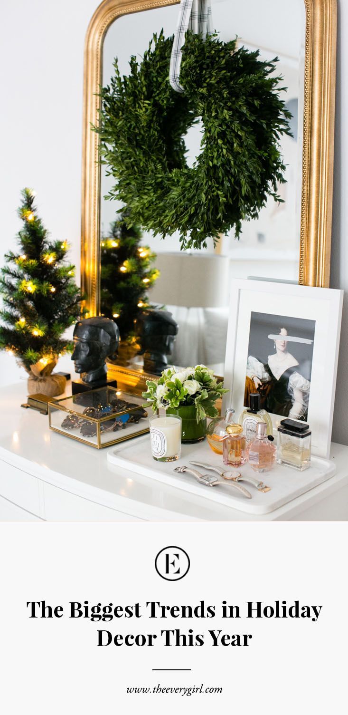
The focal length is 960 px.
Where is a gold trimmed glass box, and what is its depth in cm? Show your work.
Position in the image: (99, 417)
Opposite edges: (49, 416), (148, 417)
Apparent size = sqrt((148 - 49)**2 + (417 - 416)**2) = 99 px
Real size ~ 23.7 cm
Distance = focal length * real size / apparent size = 960 * 23.7 / 99 = 229.8 cm
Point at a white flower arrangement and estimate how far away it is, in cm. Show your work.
Position in the image: (186, 390)
Opposite edges: (143, 392), (227, 391)
Apparent size = sqrt((227 - 143)**2 + (392 - 391)**2) = 84 px
Real size ~ 19.2 cm
Distance = focal length * real size / apparent size = 960 * 19.2 / 84 = 219.4 cm
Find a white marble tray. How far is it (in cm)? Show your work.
Position in the image: (223, 493)
Opposite edges: (107, 458), (332, 475)
Apparent size = sqrt((332 - 107)**2 + (475 - 458)**2) = 226 px
Real size ~ 47.8 cm
Distance = focal length * real size / apparent size = 960 * 47.8 / 226 = 203.0 cm
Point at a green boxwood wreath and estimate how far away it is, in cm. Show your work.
Position in the image: (223, 143)
Opposite edges: (182, 246), (212, 35)
Apparent size = sqrt((212 - 182)**2 + (246 - 35)**2) = 213 px
Real size ~ 49.8 cm
Distance = focal length * real size / apparent size = 960 * 49.8 / 213 = 224.5 cm
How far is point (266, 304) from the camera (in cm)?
223.0
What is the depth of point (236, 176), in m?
2.205
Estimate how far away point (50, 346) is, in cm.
257.5
